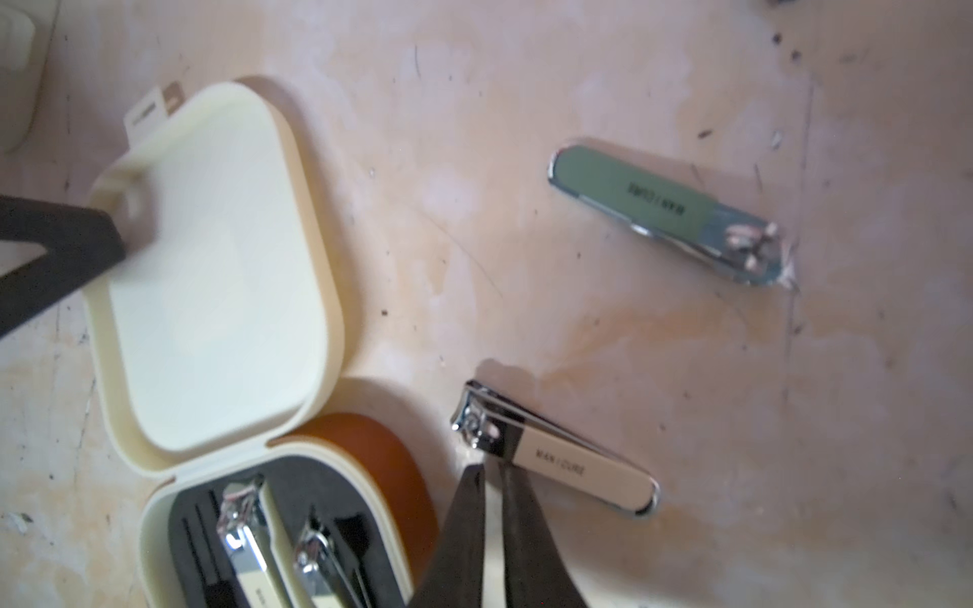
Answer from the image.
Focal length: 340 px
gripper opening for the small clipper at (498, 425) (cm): 1.4
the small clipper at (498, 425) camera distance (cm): 10.0
